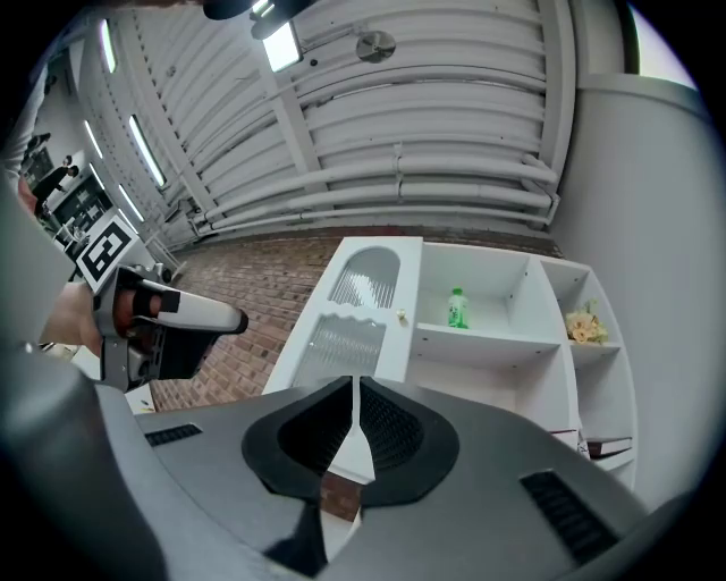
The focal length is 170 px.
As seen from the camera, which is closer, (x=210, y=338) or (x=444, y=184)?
(x=210, y=338)

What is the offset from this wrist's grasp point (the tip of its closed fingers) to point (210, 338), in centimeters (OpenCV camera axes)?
(-15.7, -0.1, 4.1)

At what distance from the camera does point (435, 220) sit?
1.144 m

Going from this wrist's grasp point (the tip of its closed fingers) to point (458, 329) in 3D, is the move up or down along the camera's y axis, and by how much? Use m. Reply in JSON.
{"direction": "down", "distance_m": 0.037}

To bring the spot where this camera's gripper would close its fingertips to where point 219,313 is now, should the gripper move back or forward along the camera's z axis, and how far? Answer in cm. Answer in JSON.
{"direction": "forward", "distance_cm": 2.4}

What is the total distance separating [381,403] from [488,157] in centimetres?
165.4

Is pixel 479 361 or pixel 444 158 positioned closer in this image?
pixel 479 361

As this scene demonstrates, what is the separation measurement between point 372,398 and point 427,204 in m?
1.246

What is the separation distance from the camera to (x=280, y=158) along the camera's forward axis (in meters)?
1.338

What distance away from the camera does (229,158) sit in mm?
1381

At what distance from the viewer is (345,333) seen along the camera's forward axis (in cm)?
40.6

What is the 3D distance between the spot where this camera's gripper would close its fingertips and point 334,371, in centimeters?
27.9

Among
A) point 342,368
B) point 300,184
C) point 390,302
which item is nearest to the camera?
point 342,368

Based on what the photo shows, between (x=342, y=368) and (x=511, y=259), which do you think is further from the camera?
(x=511, y=259)

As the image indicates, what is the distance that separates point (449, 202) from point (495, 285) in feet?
2.317

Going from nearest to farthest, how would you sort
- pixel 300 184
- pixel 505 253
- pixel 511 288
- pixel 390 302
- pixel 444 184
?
1. pixel 390 302
2. pixel 505 253
3. pixel 511 288
4. pixel 444 184
5. pixel 300 184

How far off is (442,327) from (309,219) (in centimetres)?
155.5

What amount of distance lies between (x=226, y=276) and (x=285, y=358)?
143.4 cm

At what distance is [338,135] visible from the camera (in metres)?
1.097

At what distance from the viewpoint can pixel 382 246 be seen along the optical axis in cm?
57.5

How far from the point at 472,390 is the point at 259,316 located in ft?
3.583

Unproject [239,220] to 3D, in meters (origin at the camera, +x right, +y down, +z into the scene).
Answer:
(-1.337, -0.776, 1.589)

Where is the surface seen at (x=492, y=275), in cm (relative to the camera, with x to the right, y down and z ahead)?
(49.6, -5.8, 54.8)

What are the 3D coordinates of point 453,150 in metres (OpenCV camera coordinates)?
(0.693, -1.054, 0.977)

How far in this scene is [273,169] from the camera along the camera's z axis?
1446 millimetres

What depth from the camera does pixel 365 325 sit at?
407 mm

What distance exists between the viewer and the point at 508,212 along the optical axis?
859 mm
